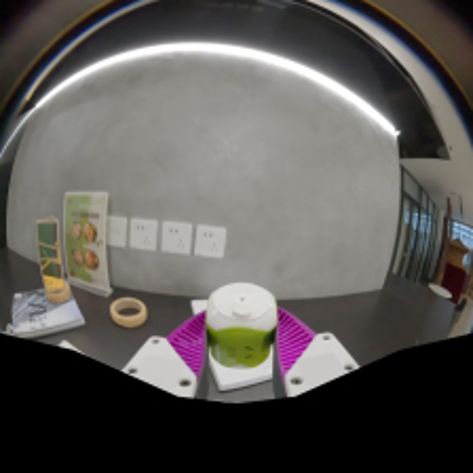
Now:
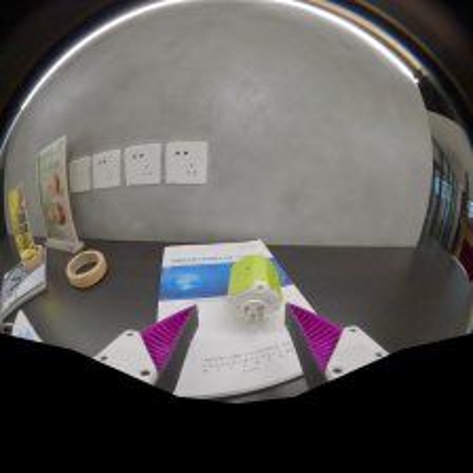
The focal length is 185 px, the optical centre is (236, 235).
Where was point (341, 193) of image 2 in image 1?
[314, 261]
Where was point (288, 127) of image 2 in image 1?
[280, 219]
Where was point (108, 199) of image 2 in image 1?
[142, 258]
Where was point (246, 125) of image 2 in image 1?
[253, 218]
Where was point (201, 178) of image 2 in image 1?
[220, 253]
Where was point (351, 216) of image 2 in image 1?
[322, 276]
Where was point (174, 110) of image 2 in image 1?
[204, 200]
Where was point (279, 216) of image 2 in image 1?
[271, 280]
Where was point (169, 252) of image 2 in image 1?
[195, 304]
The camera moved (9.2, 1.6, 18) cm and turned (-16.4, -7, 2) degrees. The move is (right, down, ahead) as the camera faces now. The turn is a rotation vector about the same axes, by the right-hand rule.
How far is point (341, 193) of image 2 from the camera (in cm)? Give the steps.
Same point in image 1: (314, 261)
Lens distortion: too large to triangulate
Depth by eye ~ 41.0 cm
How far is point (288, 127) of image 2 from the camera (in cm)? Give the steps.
Same point in image 1: (280, 219)
Lens distortion: too large to triangulate
Depth by eye ~ 33.8 cm
